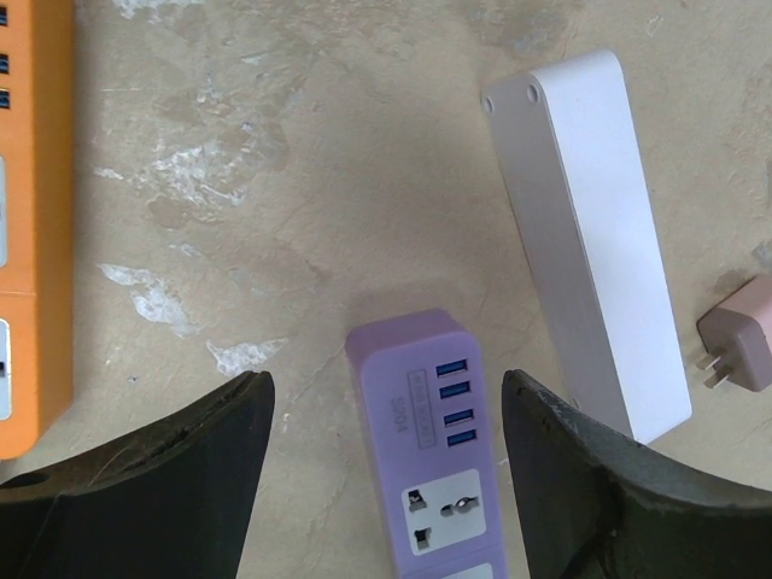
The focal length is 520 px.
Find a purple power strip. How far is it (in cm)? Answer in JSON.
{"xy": [414, 352], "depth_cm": 19.6}
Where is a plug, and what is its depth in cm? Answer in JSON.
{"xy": [758, 328], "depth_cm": 24.5}
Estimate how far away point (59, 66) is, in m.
0.160
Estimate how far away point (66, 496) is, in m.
0.061
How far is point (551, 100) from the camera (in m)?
0.168
